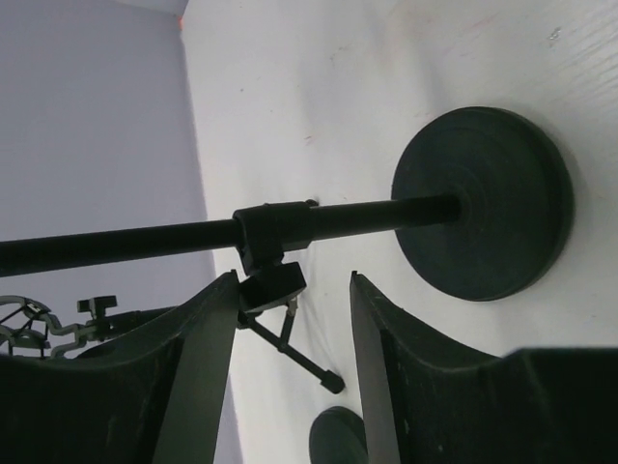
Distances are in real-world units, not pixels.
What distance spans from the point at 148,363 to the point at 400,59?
281 mm

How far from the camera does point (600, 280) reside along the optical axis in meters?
0.185

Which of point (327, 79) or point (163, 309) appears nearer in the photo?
point (163, 309)

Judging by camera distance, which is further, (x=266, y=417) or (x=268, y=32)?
(x=266, y=417)

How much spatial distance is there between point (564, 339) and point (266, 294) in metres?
0.165

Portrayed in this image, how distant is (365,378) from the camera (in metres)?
0.106

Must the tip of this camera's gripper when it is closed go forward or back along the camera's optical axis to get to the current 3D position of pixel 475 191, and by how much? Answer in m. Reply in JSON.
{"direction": "forward", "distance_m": 0.066}

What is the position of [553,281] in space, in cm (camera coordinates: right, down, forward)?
(13.1, 2.4, 20.2)

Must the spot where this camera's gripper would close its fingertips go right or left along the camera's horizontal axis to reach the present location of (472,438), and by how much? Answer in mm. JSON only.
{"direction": "right", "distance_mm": 26}

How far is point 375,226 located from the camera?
19.3 cm

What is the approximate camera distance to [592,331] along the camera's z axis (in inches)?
7.43

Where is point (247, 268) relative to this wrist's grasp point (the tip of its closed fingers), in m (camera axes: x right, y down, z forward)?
(-0.020, -0.006, 0.005)

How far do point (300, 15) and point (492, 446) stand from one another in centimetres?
42.4

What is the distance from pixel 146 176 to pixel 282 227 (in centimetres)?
54.2

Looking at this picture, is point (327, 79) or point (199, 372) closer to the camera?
point (199, 372)

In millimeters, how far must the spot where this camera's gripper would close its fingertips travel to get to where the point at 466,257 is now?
124

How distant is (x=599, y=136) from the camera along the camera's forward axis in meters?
0.182

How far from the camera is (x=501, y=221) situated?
20.5 centimetres

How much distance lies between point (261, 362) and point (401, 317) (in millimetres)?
437

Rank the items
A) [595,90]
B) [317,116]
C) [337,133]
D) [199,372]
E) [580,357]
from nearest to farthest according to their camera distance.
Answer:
[580,357]
[199,372]
[595,90]
[337,133]
[317,116]

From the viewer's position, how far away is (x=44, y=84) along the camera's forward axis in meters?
0.574

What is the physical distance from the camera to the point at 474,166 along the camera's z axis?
0.214 metres

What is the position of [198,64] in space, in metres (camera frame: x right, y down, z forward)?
(-0.193, -0.294, 0.641)

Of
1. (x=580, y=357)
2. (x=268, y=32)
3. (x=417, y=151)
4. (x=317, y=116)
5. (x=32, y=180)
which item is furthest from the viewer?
(x=32, y=180)

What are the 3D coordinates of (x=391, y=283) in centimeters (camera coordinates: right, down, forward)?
(6.3, 3.7, 30.0)

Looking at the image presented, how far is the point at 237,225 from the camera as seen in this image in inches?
6.29

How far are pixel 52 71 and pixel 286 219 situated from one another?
0.632m
